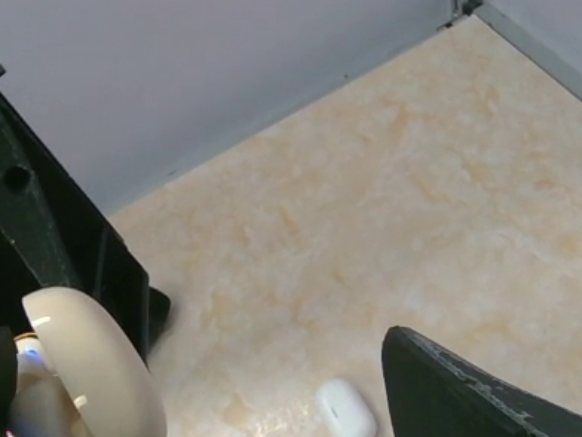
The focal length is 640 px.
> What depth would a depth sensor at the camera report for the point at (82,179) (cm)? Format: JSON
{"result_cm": 82.9}
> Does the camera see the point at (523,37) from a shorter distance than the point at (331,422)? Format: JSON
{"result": false}
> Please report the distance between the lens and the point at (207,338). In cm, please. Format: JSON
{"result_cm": 66.2}
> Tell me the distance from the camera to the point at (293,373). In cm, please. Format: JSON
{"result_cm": 61.3}
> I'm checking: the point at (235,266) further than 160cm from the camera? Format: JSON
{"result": false}
